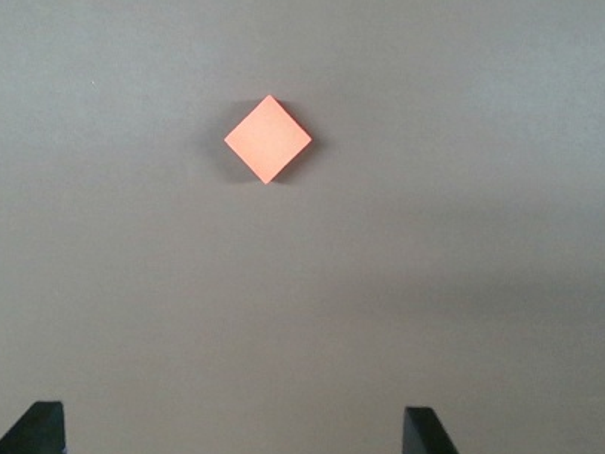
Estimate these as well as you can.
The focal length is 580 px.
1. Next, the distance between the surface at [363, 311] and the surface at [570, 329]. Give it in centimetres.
A string stretched from the surface at [363, 311] to the surface at [570, 329] would measure 23.1 centimetres.
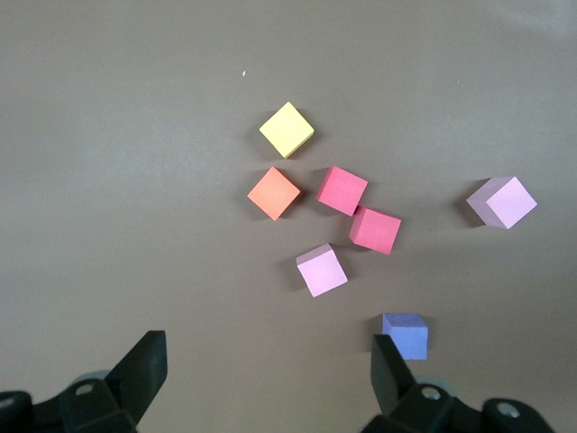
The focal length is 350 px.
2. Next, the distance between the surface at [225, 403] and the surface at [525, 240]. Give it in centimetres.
A string stretched from the surface at [225, 403] to the surface at [525, 240] would measure 62.8 centimetres.
